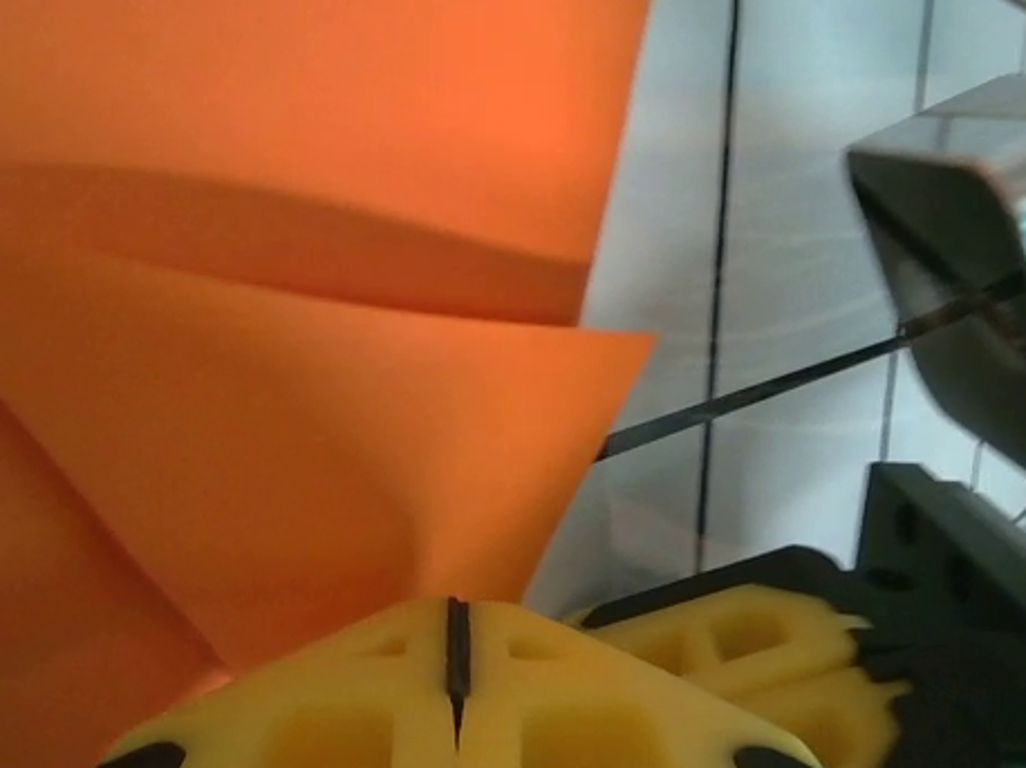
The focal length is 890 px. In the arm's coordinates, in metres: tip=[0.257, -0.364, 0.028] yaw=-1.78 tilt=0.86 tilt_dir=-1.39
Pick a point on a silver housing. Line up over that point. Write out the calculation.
Silver housing: pixel (1022, 274)
Spot straight below the gripper: (352, 593)
Offset right in the picture: about 0.041 m
Offset up in the picture: about 0.039 m
Picture right, in the arm's axes = (cos(yaw), sin(yaw)) = (cos(-1.78), sin(-1.78)) = (-0.208, -0.978)
Picture up, in the arm's axes = (-sin(yaw), cos(yaw)) = (0.978, -0.208)
Move = offset right * picture right + offset up * picture up = 0.041 * (-0.208, -0.978) + 0.039 * (0.978, -0.208) = (0.030, -0.048) m
New position = tip + move = (0.257, -0.364) + (0.030, -0.048) = (0.287, -0.412) m
Distance to move = sqrt(0.030^2 + (-0.048)^2) = 0.057 m
Lined up before moving (within 0.02 m)? 0.057 >= 0.02, so no
